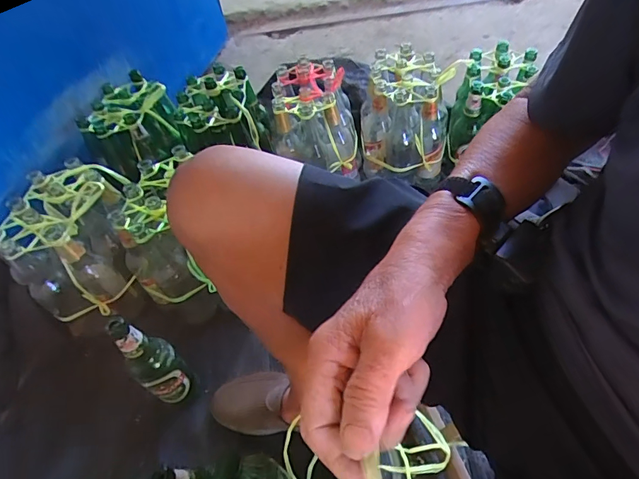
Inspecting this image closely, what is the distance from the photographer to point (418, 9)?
7.260ft

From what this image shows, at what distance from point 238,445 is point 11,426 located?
43.8 cm

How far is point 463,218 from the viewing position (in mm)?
297

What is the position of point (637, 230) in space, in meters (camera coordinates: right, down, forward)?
(0.191, -0.005, 0.233)

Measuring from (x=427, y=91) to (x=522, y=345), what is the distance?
741mm

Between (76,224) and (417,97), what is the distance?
77.0 cm

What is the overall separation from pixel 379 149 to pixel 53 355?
83.9 centimetres

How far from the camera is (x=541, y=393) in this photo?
31.1 centimetres

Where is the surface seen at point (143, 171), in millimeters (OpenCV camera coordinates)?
(-335, -132, 836)

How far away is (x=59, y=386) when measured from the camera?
2.830ft

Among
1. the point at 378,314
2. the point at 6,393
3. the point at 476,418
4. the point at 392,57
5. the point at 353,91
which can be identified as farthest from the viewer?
the point at 353,91

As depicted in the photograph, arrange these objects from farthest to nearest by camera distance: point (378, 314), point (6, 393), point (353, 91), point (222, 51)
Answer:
point (222, 51) → point (353, 91) → point (6, 393) → point (378, 314)

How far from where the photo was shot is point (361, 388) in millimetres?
230

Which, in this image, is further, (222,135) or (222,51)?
(222,51)

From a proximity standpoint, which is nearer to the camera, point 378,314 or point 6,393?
point 378,314

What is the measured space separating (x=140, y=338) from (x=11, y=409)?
407 millimetres

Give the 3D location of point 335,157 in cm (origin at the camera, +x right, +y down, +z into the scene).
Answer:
(4.3, -20.1, 102.6)

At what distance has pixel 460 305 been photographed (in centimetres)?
36.3

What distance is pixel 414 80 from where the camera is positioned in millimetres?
969

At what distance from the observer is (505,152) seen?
12.95 inches

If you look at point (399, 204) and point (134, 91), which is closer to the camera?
point (399, 204)

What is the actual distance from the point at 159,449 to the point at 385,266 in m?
0.666

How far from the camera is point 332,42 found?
1973 millimetres
